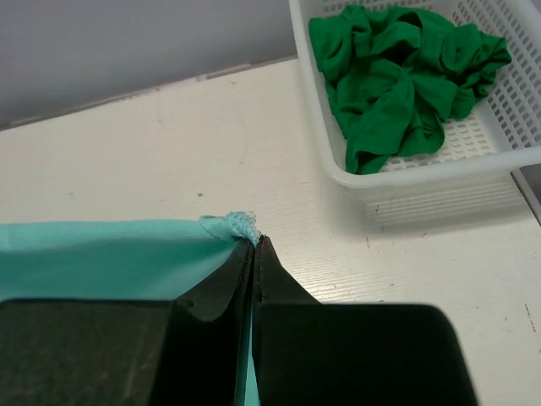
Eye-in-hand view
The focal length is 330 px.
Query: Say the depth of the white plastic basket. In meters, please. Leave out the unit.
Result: 0.404
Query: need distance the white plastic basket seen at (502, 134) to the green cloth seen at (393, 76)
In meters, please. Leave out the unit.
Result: 0.153
